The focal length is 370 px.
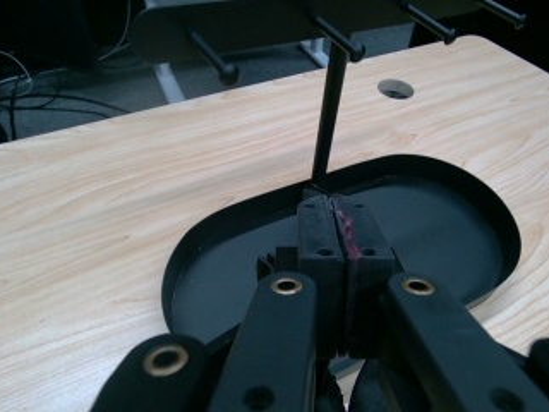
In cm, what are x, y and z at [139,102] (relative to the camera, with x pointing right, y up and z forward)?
(-53.8, 41.6, 151.0)

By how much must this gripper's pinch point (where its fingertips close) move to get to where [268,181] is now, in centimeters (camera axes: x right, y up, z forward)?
(-2.2, 3.1, 26.0)

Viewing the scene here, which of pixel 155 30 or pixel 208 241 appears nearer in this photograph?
pixel 155 30

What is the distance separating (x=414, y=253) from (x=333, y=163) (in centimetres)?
12.8

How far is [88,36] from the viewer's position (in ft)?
4.221

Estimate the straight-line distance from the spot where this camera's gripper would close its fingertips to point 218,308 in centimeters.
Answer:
19.0

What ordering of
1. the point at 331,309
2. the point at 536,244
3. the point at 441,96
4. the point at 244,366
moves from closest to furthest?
1. the point at 244,366
2. the point at 331,309
3. the point at 536,244
4. the point at 441,96

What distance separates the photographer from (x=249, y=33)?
7.06 inches

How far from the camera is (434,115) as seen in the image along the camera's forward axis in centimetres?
45.5

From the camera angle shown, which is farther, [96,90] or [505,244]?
[96,90]

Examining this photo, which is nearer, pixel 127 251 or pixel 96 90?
pixel 127 251

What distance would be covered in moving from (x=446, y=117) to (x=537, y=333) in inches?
10.89

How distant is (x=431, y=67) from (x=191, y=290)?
469 mm

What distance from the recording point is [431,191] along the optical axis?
364 mm

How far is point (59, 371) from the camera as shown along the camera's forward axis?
250mm

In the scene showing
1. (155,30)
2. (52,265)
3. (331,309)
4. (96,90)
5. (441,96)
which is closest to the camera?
(331,309)

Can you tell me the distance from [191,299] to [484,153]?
0.352 metres

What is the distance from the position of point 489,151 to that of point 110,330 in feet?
1.375

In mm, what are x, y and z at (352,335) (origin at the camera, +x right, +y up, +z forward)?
(18, -30, 85)

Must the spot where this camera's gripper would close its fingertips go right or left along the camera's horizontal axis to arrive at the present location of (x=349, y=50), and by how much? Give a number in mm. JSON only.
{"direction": "right", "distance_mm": 19}

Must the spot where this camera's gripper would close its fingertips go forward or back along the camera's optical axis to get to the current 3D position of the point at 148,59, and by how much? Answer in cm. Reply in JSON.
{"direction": "forward", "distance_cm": 5.2}

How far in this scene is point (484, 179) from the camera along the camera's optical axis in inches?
15.02

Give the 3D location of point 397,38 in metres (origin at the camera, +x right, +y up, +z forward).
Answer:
(0.690, 0.940, 2.046)

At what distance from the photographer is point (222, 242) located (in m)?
0.317

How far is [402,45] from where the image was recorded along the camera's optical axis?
1991 millimetres

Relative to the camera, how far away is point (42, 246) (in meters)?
0.313

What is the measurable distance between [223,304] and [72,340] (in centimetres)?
10.5
